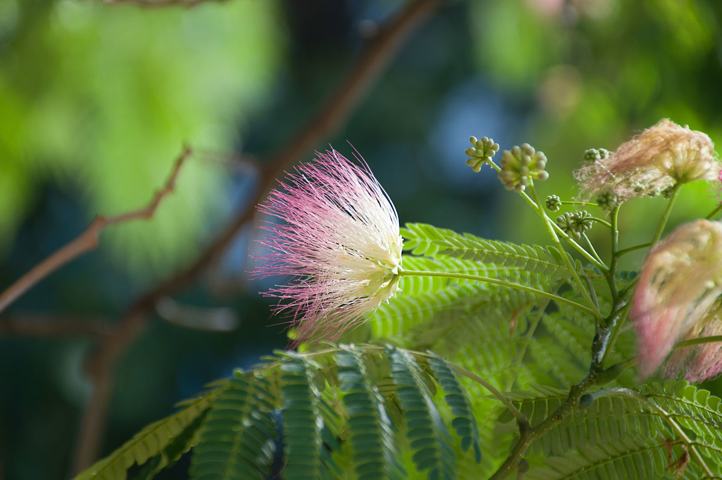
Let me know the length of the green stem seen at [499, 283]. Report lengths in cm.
About 4.5 centimeters.
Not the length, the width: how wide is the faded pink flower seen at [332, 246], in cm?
About 4.8 centimeters.
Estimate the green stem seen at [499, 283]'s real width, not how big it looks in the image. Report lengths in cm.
0.1 centimeters, roughly.
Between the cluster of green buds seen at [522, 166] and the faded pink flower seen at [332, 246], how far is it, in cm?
Close to 5.5 centimeters.
